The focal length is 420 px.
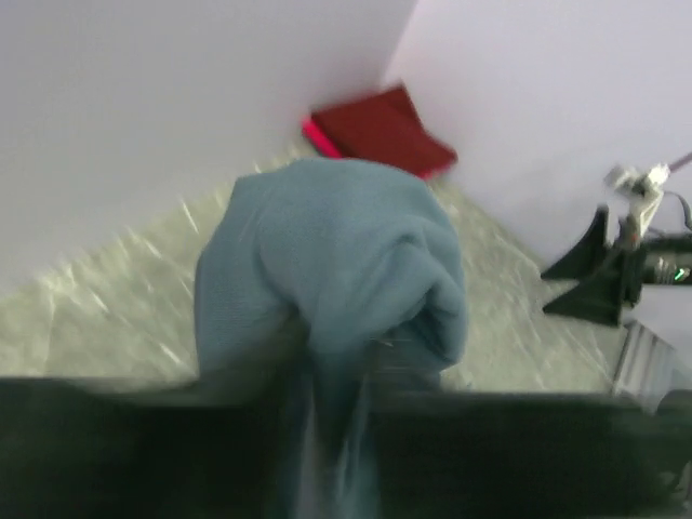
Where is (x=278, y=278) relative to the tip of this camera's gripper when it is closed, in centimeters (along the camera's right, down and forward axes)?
(-1.4, -1.3, -2.3)

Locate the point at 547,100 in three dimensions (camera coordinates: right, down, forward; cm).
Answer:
(35.4, -28.3, 73.1)

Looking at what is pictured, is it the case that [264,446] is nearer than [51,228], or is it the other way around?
[264,446]

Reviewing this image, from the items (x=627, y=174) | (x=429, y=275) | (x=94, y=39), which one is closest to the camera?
(x=429, y=275)

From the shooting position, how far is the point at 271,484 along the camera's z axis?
2.87 inches

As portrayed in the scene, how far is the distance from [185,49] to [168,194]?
218 mm

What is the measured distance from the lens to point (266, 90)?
633mm

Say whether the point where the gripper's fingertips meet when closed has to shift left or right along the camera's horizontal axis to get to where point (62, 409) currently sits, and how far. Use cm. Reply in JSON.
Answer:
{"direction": "left", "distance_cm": 1.6}

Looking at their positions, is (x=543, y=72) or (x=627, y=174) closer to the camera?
(x=627, y=174)

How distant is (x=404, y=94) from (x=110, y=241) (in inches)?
25.00

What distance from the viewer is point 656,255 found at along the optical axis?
18.14 inches

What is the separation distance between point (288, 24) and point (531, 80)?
0.433 meters

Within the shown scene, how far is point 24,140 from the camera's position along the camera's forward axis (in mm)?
401

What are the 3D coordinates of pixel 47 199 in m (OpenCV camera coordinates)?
(-0.331, -0.070, 0.465)

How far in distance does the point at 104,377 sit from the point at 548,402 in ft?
1.789

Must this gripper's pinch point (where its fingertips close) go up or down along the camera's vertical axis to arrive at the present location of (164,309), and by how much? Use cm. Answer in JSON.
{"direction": "down", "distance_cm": 4.4}

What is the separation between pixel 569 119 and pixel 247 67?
54.5 centimetres

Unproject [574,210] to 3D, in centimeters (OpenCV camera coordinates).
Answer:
(43.7, -9.9, 79.7)

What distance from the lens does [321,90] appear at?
0.753 metres

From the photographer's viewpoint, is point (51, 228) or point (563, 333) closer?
point (51, 228)

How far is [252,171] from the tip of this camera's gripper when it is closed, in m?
0.649

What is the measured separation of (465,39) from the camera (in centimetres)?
76.3

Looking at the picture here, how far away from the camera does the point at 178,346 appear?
0.526 metres

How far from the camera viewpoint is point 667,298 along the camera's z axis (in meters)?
0.778

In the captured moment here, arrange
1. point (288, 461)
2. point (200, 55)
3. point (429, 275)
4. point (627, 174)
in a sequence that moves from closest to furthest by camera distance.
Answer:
point (288, 461), point (429, 275), point (627, 174), point (200, 55)

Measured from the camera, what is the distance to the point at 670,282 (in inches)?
18.16

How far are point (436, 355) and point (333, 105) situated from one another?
2.510ft
